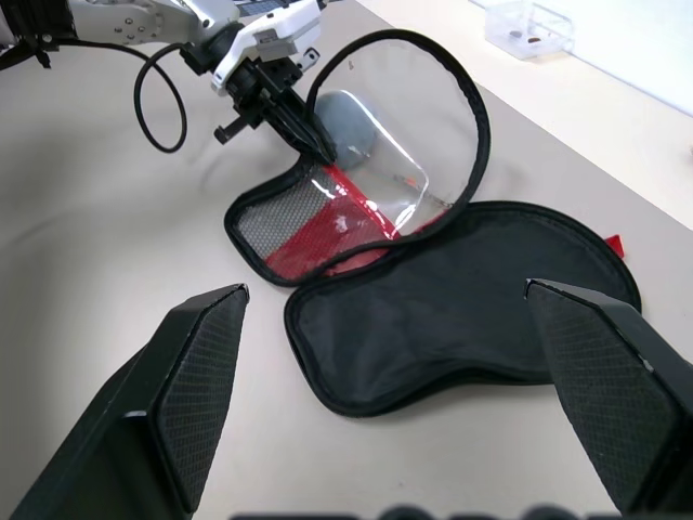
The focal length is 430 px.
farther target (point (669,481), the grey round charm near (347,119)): The grey round charm near (347,119).
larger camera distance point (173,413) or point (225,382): Point (225,382).
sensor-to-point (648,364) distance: 6.4 centimetres.
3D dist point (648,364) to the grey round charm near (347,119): 37.0 centimetres.
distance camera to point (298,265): 34.7 centimetres.
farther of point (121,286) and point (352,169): Point (352,169).
